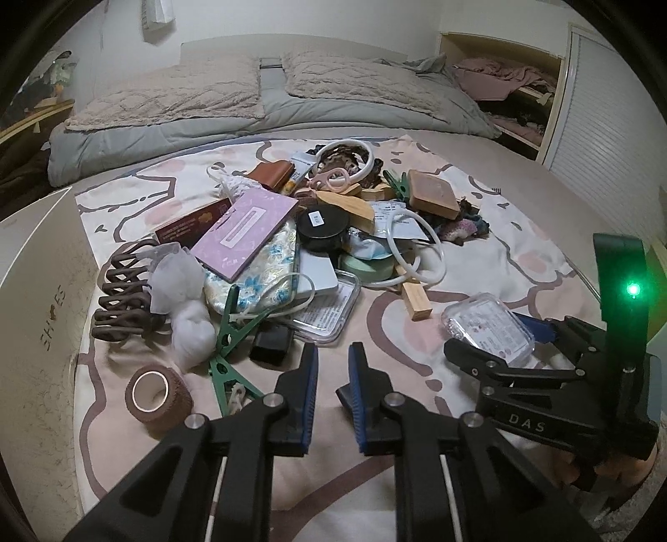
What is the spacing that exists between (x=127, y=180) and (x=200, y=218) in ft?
1.030

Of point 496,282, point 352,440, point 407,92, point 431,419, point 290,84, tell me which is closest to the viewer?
point 431,419

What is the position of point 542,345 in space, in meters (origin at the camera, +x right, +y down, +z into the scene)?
(0.202, 0.056, 0.177)

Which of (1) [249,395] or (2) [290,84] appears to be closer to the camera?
(1) [249,395]

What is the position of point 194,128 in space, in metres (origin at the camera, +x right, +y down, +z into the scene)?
(-0.398, -0.459, 0.564)

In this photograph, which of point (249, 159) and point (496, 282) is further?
point (249, 159)

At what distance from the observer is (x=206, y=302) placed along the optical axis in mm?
177

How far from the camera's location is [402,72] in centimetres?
84.3

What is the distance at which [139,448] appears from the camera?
0.350ft

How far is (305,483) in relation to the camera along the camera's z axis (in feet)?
0.363

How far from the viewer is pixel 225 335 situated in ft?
0.533

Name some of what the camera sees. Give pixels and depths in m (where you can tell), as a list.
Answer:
- tape roll (156, 394): 0.125 m
- white shoe box (38, 300)

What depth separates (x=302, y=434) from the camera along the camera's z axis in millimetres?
68

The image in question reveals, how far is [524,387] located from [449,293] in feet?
0.421

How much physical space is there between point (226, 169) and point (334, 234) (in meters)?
0.301

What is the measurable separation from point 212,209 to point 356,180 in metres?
0.169

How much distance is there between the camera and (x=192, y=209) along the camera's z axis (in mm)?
304

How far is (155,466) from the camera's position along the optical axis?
0.147 feet
